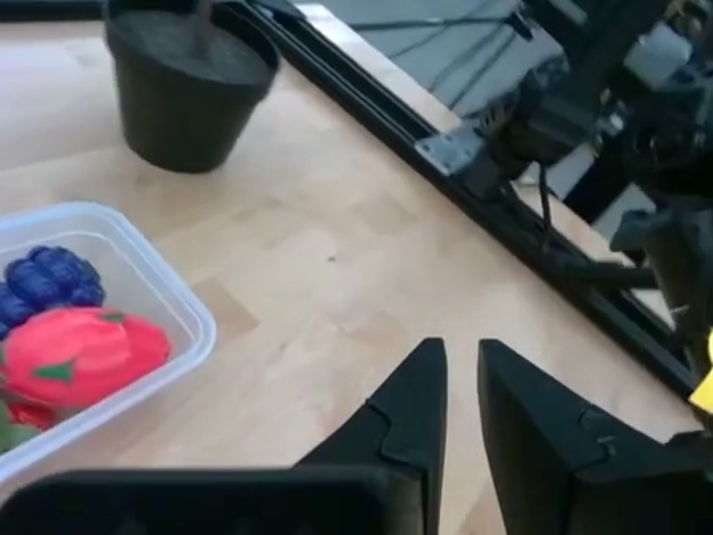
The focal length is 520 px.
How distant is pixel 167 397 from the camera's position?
0.307 meters

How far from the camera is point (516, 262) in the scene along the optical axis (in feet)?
1.789

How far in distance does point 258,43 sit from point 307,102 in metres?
0.155

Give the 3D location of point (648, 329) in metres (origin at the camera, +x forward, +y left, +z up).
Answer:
(0.539, -0.328, -0.069)

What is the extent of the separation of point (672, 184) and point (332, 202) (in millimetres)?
293

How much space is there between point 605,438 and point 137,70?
1.261 ft

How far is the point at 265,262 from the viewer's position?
0.407m

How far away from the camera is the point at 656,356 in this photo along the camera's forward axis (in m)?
0.509

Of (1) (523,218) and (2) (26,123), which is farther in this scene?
(1) (523,218)

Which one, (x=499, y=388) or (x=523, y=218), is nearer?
(x=499, y=388)

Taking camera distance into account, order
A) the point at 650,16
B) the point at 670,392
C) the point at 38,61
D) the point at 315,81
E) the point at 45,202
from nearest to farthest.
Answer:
the point at 45,202
the point at 650,16
the point at 38,61
the point at 670,392
the point at 315,81

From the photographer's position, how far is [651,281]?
0.503 metres

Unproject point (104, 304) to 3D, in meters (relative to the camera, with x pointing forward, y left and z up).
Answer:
(0.326, 0.149, -0.022)

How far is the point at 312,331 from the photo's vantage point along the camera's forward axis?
0.379m

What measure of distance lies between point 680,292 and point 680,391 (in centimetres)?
31.3

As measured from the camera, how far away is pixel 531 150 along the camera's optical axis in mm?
508

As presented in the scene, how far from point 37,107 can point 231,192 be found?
0.500 ft

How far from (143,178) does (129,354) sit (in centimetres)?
20.2

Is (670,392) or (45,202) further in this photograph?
(670,392)

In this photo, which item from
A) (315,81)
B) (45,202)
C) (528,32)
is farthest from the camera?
(528,32)

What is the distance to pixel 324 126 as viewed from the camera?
1.867 feet

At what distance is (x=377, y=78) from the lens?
0.685m

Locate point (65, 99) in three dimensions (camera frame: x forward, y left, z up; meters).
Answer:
(0.442, 0.230, 0.135)
